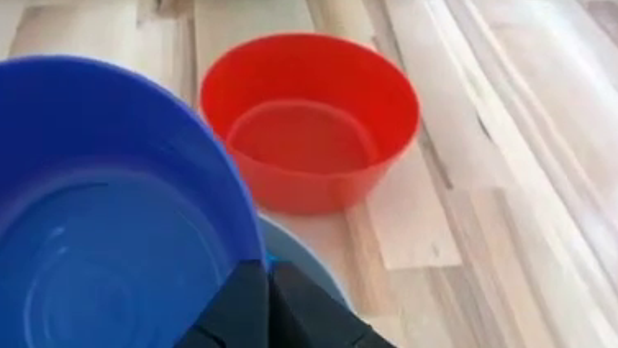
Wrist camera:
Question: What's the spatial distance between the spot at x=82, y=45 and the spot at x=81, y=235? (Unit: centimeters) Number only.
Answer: 28.1

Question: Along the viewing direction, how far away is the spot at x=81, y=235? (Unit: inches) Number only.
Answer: 5.8

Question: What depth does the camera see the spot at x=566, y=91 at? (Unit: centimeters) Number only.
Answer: 40.2

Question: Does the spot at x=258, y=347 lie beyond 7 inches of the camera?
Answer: Nope.

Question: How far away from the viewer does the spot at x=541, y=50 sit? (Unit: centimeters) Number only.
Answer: 43.3

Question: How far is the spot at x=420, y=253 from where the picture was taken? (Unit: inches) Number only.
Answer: 11.5

